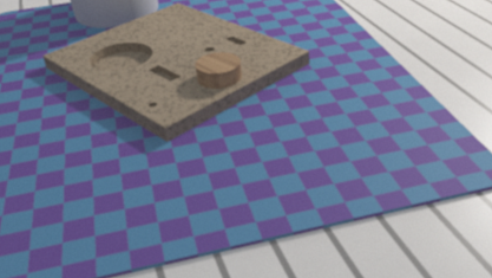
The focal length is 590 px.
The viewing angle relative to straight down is 56 deg.
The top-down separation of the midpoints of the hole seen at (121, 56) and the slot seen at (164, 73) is 5.0 cm.
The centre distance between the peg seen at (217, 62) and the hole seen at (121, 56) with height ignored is 9.0 cm.
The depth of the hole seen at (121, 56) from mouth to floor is 0.8 cm.
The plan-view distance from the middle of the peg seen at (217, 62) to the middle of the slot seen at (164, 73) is 4.2 cm.
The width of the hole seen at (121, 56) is 4.9 cm.
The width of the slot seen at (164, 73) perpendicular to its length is 1.0 cm.
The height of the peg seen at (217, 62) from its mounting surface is 1.2 cm.
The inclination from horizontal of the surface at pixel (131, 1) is 87 deg.
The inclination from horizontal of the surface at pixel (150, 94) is 0 deg.
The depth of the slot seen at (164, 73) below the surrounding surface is 0.5 cm.
